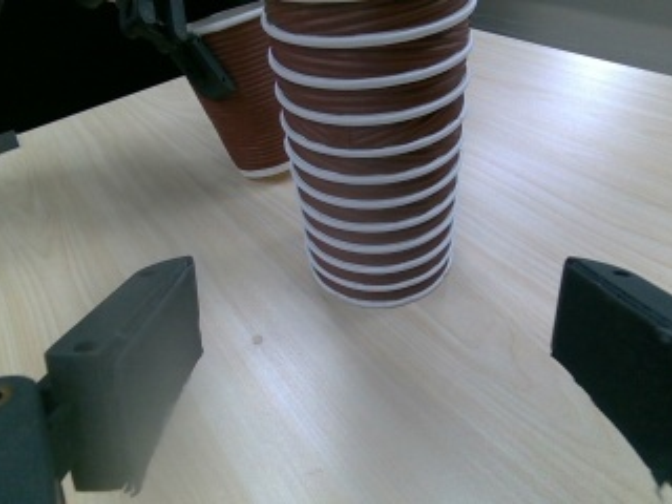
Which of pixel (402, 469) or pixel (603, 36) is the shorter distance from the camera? pixel (402, 469)
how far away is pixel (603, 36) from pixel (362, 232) about 60.1in
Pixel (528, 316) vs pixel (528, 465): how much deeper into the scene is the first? about 2.2in
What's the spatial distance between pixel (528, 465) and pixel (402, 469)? about 2.0in
